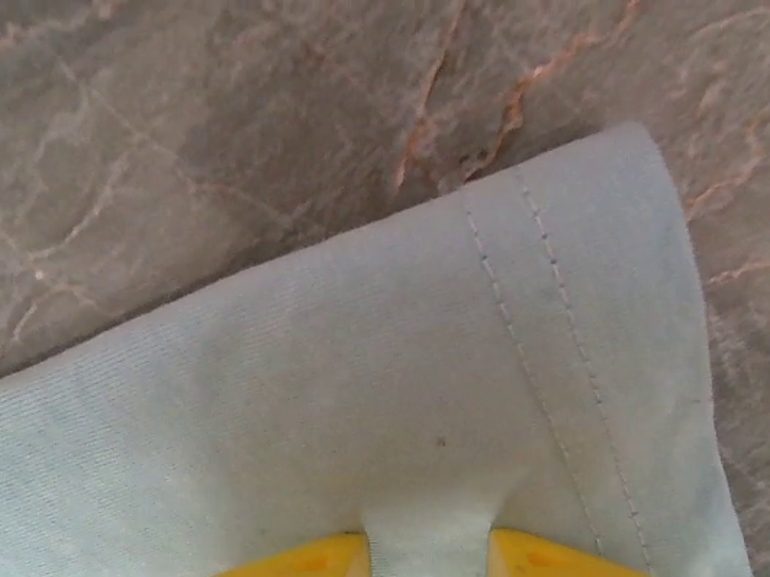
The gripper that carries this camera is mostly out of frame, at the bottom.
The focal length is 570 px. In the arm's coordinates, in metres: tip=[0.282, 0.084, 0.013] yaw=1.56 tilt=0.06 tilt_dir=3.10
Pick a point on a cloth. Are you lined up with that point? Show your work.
Cloth: at (485, 358)
Where the gripper would land: (427, 556)
Offset right in the image ≈ 0.008 m
Offset up in the image ≈ 0.037 m
Image right, in the arm's axes = (cos(yaw), sin(yaw)) = (cos(1.56), sin(1.56)) = (0.011, 1.000)
Image up, in the arm's axes = (-sin(yaw), cos(yaw)) = (-1.000, 0.011)
Move = offset right × image right + offset up × image up = 0.008 × (0.011, 1.000) + 0.037 × (-1.000, 0.011) = (-0.037, 0.008) m
Goal = tip + move = (0.282, 0.084) + (-0.037, 0.008) = (0.245, 0.092) m
Length of the move = √((-0.037)² + 0.008²) = 0.038 m
Lined up (within 0.02 m)? 0.038 ≥ 0.02, so no
